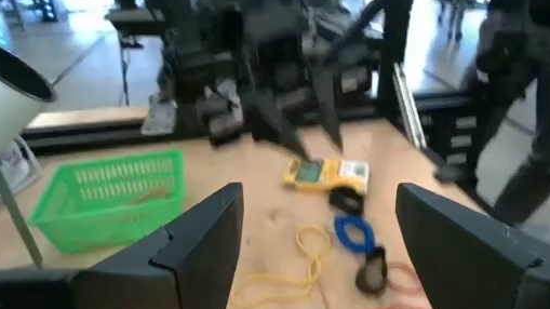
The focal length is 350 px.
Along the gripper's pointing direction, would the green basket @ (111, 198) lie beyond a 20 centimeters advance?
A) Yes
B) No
A

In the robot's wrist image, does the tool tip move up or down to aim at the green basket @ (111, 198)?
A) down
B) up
A

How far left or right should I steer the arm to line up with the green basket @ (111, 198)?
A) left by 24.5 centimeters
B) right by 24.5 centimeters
A

